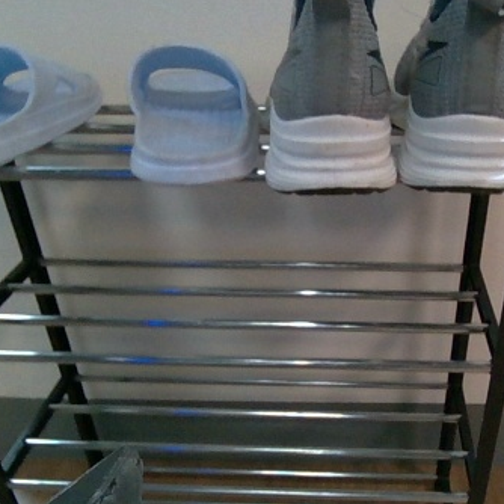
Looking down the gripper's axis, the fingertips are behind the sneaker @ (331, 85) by thirty-three centimetres.
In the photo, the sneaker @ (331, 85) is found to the left of the gripper.
